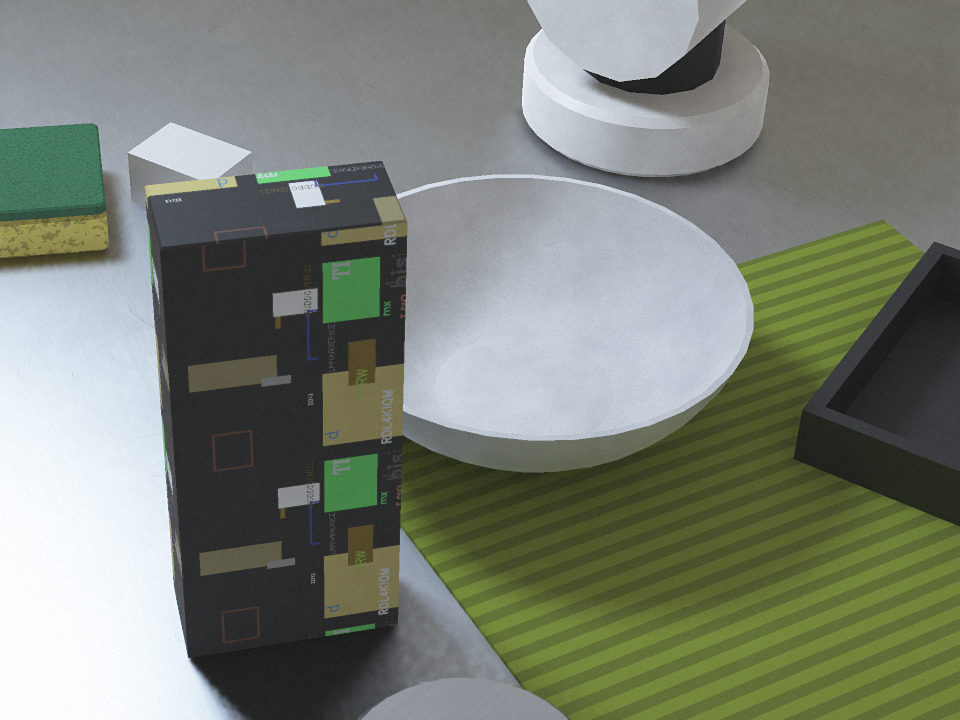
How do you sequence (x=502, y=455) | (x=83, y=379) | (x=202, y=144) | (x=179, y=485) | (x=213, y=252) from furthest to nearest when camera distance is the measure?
1. (x=202, y=144)
2. (x=83, y=379)
3. (x=502, y=455)
4. (x=179, y=485)
5. (x=213, y=252)

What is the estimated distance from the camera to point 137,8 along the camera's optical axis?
1.132 metres

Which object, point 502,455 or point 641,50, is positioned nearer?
point 502,455

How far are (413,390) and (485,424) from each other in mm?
37

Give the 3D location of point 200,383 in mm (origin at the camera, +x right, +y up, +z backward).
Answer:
(-93, -8, -664)

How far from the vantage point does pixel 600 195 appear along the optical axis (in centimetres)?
90.2

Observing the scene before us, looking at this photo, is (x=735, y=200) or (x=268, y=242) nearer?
(x=268, y=242)

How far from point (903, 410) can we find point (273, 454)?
0.310m

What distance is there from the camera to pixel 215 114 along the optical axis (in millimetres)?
1046

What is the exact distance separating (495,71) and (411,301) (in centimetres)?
24.5

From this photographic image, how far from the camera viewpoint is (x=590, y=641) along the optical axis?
29.72 inches

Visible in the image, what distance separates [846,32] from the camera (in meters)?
1.145

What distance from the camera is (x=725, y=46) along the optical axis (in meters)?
1.054

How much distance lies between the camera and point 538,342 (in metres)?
0.893

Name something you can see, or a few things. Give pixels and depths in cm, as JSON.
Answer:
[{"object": "box", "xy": [281, 400], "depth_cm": 67.7}]

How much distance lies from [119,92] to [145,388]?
25.2 centimetres

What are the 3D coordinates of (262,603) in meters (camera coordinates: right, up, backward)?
(-0.080, -0.089, -0.734)

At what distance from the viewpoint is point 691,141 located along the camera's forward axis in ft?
3.285
